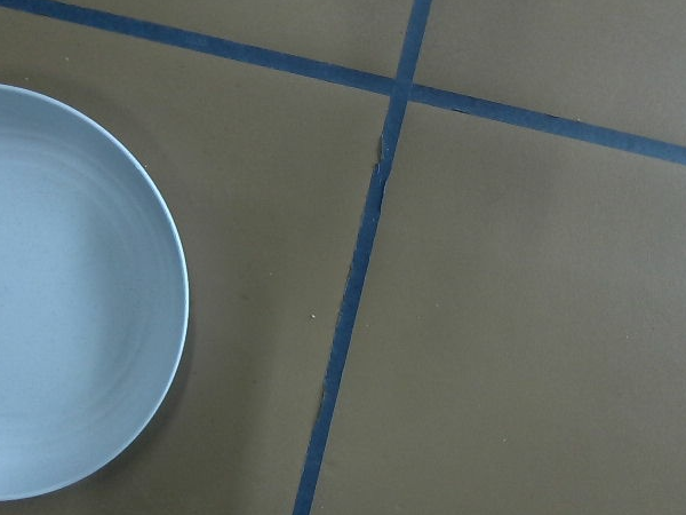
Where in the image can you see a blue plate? column 61, row 296
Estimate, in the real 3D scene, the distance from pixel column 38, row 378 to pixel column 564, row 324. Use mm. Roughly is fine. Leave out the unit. 312
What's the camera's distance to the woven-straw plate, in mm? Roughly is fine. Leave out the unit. not visible
